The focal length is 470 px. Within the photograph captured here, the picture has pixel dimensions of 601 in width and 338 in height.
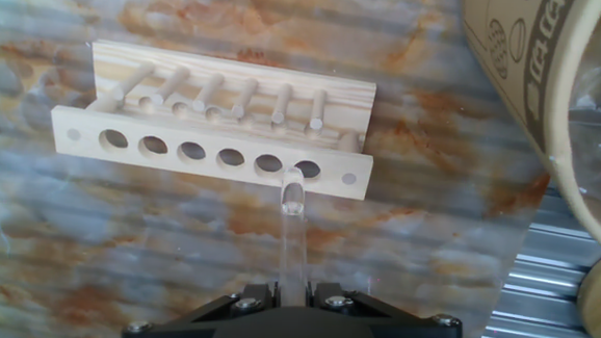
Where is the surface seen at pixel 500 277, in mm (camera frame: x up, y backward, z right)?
(-112, -492, 208)

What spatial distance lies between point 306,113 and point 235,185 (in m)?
0.110

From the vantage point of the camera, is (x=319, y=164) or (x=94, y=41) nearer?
(x=319, y=164)

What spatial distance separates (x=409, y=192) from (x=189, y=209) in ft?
0.720

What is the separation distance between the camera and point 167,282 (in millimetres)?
532

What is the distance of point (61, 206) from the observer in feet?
1.608

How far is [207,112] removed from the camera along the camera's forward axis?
0.410m

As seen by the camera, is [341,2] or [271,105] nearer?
[341,2]

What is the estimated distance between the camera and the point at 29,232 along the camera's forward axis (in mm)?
510

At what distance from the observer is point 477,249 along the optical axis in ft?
1.564

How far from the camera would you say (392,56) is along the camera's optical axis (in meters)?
0.387

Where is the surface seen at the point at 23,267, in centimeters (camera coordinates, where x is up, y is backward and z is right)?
(-11.2, -53.8, -31.4)

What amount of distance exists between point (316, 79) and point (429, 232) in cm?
19.8

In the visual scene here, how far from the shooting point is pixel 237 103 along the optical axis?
0.346 meters

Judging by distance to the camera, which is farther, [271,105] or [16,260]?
[16,260]

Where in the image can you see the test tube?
(292, 229)

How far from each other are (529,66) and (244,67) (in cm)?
24.0

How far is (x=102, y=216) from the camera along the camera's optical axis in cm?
49.2
